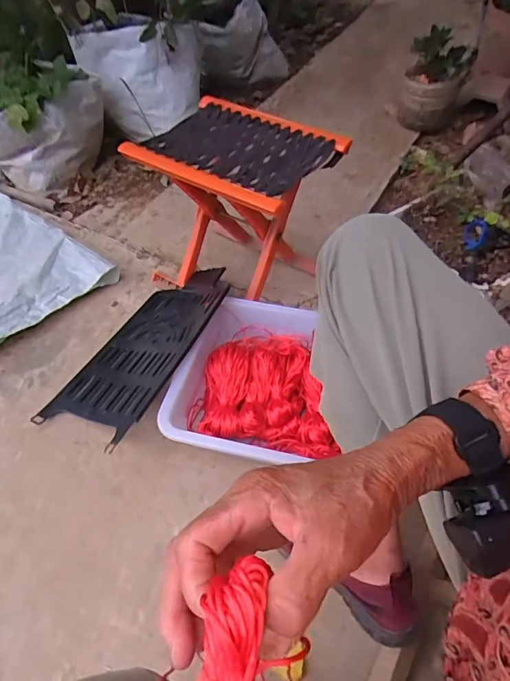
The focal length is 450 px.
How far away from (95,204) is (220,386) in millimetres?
791

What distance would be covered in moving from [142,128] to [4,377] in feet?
3.050

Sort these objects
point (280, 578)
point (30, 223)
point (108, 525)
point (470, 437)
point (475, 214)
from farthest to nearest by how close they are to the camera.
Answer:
1. point (30, 223)
2. point (475, 214)
3. point (108, 525)
4. point (470, 437)
5. point (280, 578)

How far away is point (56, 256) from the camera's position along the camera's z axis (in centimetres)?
105.7

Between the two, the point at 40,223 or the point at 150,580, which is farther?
the point at 40,223

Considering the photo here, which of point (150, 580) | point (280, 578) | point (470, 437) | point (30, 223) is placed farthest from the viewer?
point (30, 223)

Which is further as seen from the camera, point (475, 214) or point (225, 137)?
point (475, 214)

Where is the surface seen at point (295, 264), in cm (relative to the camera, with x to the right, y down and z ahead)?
(9.7, -18.0, 106.1)

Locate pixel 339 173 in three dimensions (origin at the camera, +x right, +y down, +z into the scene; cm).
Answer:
(23.4, -45.9, 123.7)

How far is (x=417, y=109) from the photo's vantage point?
131.1 cm

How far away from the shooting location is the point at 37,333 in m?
0.963

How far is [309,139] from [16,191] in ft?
3.118

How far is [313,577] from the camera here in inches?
8.01

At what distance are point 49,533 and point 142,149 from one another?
64.3 centimetres

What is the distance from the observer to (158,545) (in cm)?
67.9

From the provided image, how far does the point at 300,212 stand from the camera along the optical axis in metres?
1.208

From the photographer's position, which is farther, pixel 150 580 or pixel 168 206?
pixel 168 206

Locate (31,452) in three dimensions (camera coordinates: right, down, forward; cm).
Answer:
(-38.5, 19.3, 77.2)

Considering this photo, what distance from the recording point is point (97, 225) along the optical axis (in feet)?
3.948

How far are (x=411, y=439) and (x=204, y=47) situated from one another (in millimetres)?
1708

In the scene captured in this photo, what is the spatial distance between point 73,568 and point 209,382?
0.350m

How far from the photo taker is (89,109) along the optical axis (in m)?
1.283

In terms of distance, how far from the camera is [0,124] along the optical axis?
1.175 metres
